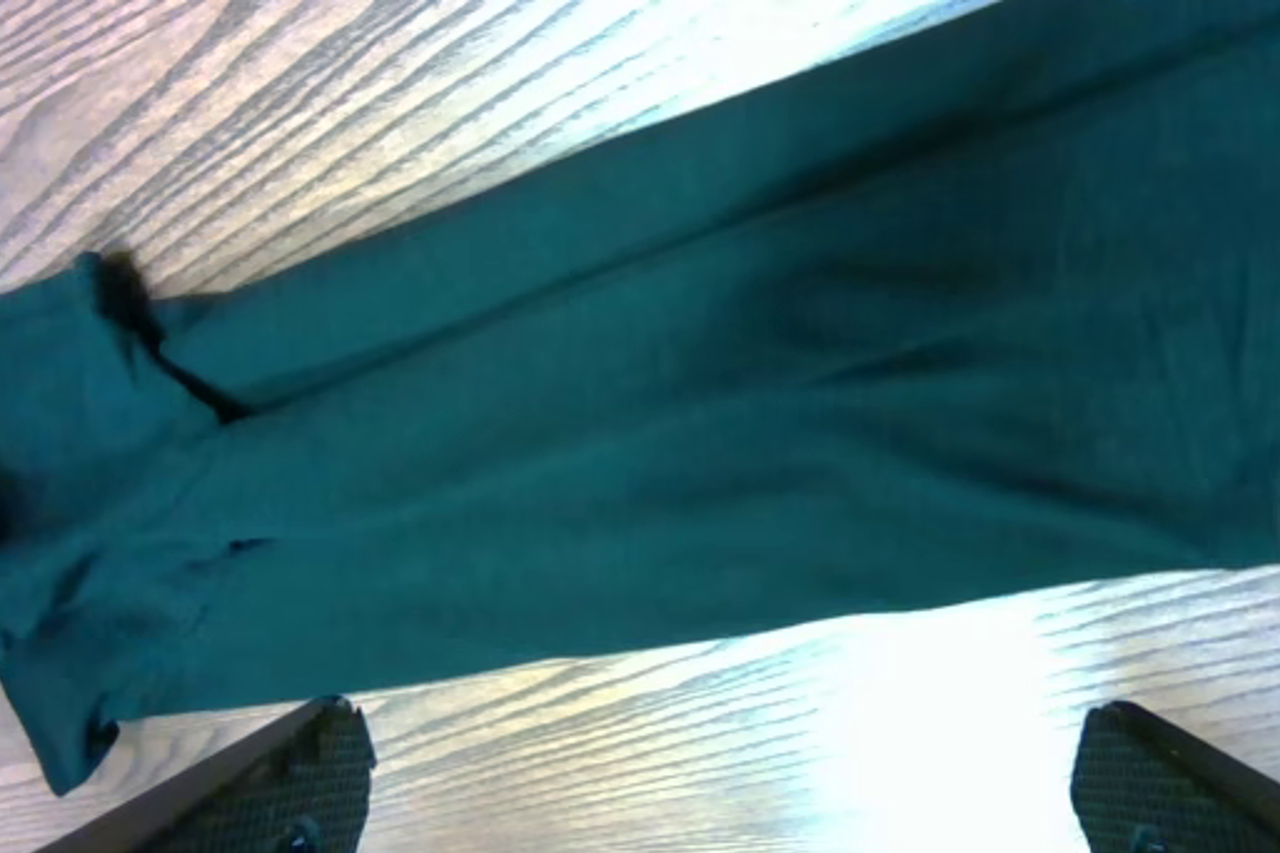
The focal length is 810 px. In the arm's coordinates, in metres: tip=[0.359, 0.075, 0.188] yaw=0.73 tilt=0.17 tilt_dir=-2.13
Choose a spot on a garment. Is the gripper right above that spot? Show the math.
Garment: at (842, 357)
Where the gripper would land: (819, 286)
Error right in the picture ≈ 0.008 m
Error up in the picture ≈ -0.024 m
Picture right, in the arm's axes = (cos(yaw), sin(yaw)) = (cos(0.73), sin(0.73)) = (0.745, 0.667)
Picture up, in the arm's axes = (-sin(yaw), cos(yaw)) = (-0.667, 0.745)
Move = error right · picture right + error up · picture up = 0.008 · (0.745, 0.667) + (-0.024) · (-0.667, 0.745) = (0.022, -0.013) m
Target = tip + move = (0.359, 0.075) + (0.022, -0.013) = (0.381, 0.062) m
Length of the move = √(0.022² + (-0.013)²) = 0.026 m
Lined up (within 0.02 m)? 0.026 ≥ 0.02, so no
